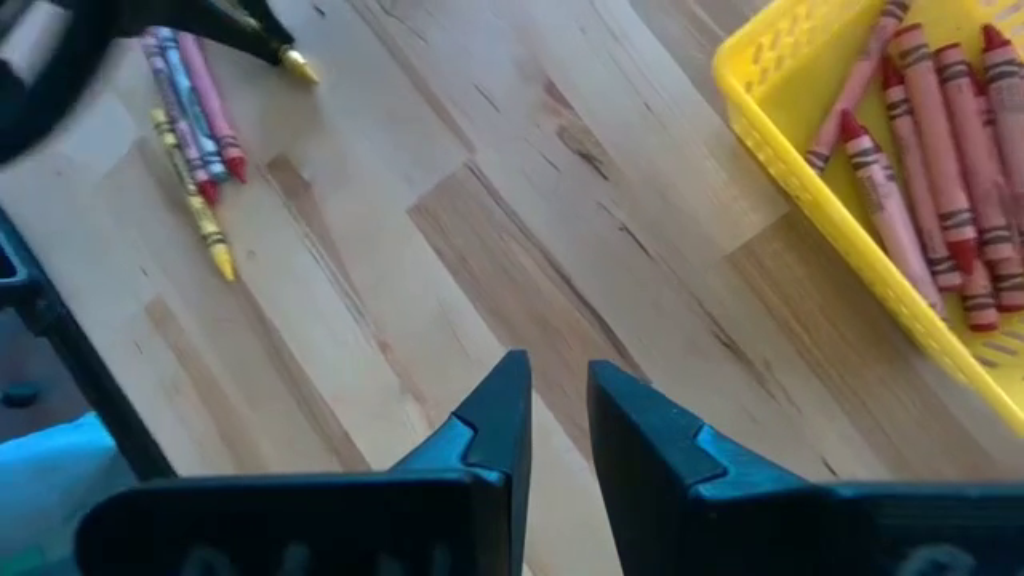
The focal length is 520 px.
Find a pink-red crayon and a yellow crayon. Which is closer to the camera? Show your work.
Pink-red crayon: at (852, 95), depth ≈ 19.5 cm
Yellow crayon: at (215, 240), depth ≈ 25.2 cm
Comparison: 19.5 < 25.2
Answer: pink-red crayon
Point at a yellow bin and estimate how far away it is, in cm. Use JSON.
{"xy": [784, 58], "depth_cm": 19.0}
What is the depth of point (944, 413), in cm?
20.3
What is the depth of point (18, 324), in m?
0.276
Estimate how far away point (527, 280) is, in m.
0.231
